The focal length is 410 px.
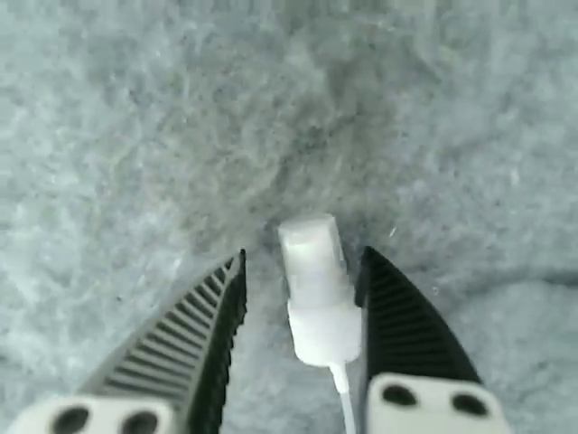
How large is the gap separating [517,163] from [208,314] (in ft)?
0.332

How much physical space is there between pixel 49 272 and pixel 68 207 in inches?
0.94

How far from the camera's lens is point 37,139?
0.123 m

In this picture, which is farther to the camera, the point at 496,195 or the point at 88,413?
the point at 496,195

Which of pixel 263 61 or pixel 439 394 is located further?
pixel 263 61

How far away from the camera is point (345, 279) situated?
122 mm

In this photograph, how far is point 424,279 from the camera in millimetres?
134

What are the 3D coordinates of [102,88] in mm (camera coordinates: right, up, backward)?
(-54, 38, -119)

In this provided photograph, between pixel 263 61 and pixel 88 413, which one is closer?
pixel 88 413

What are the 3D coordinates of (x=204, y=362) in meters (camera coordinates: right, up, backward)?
(-0.018, -0.030, -0.088)

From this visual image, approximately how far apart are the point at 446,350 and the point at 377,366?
0.016 m

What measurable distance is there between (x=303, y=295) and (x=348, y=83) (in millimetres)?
63

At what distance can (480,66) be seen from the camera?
117mm

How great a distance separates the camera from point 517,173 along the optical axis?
125 millimetres

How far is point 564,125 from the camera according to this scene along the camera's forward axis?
12.2cm

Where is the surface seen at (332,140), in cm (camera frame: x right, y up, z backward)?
(1.4, 2.4, -12.2)

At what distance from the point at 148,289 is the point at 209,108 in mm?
63

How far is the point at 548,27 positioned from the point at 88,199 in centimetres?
14.5

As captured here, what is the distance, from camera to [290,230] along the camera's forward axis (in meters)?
0.118

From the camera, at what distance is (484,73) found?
0.118 meters

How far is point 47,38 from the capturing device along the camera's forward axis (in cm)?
11.6
